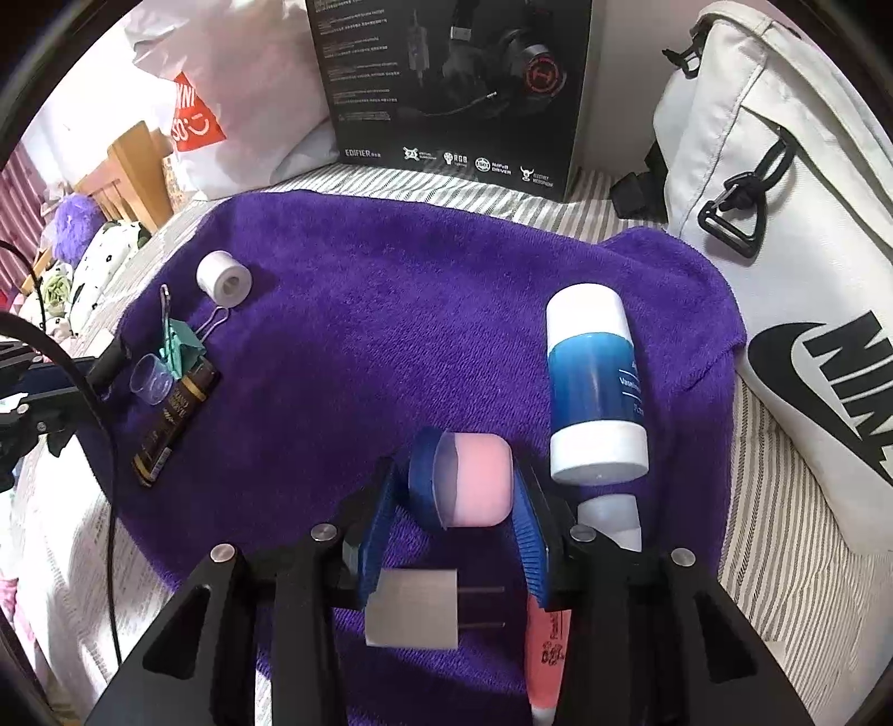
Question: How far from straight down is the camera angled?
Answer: 31 deg

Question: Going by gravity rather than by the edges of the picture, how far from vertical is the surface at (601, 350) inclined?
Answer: 89 deg

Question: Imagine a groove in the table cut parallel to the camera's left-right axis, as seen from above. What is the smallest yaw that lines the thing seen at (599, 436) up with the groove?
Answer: 84 deg

